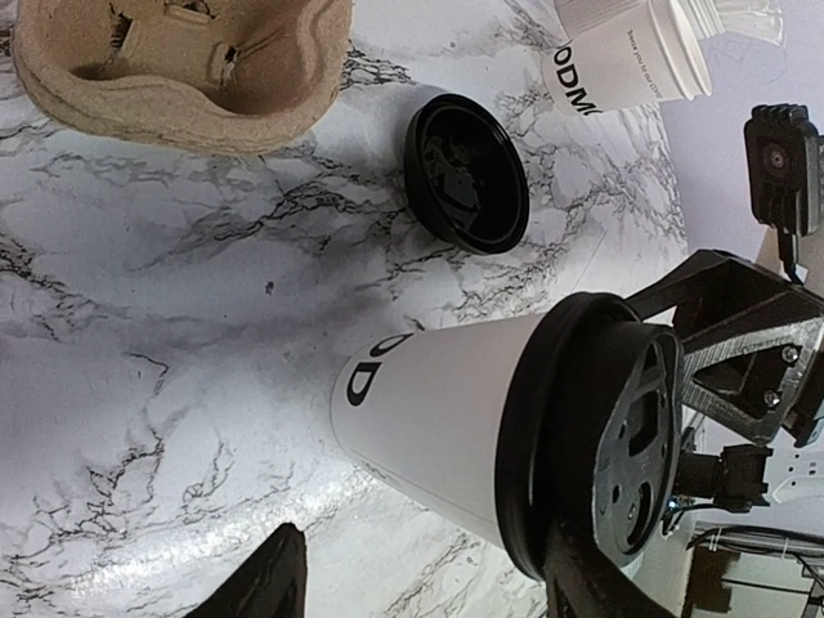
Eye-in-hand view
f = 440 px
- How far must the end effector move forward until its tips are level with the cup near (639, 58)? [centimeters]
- 24.2 centimeters more.
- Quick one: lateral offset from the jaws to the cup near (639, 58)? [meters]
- It's 0.157 meters right.
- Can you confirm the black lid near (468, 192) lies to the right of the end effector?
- Yes.
